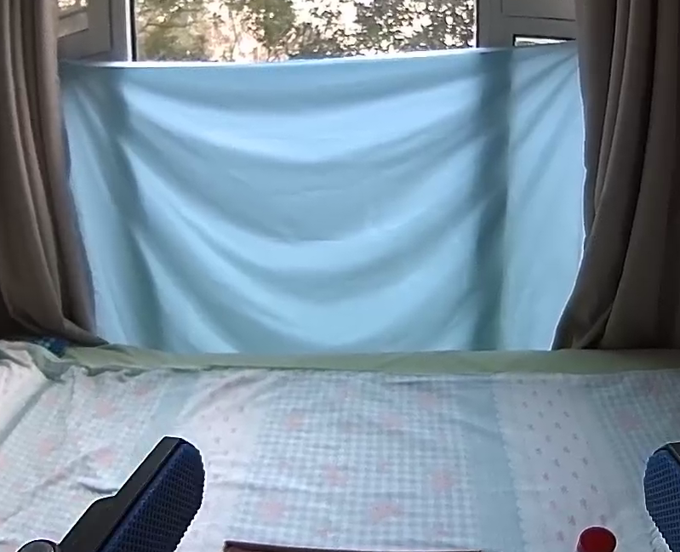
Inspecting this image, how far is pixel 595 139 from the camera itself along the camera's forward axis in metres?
0.915

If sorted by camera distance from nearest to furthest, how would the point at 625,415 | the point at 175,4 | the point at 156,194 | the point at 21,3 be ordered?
the point at 625,415 → the point at 21,3 → the point at 175,4 → the point at 156,194

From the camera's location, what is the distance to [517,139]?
3.585ft

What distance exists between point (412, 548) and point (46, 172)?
1132 mm

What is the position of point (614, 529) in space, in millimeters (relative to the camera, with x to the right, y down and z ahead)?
(381, 366, 611)

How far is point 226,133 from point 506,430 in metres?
0.888

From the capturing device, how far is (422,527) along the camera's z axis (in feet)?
2.230

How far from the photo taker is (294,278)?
4.263 ft

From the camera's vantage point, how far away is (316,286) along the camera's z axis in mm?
1298

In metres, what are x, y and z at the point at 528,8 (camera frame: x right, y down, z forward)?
(0.387, -0.592, 0.987)

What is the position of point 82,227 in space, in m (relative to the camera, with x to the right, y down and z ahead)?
(-0.724, -0.138, 1.339)

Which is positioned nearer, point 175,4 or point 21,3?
point 21,3

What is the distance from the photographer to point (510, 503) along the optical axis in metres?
0.696

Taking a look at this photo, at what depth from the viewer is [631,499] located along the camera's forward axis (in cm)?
65.2

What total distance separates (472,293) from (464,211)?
0.696ft

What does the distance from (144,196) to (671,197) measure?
1.224 m

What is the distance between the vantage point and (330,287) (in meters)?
1.295

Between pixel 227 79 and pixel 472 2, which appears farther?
pixel 227 79

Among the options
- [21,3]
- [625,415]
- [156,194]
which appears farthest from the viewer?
[156,194]

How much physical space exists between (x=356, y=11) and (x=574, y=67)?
0.504 m

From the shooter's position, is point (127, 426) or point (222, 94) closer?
point (127, 426)

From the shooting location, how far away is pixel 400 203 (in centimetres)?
119.2

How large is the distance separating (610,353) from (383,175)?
25.24 inches
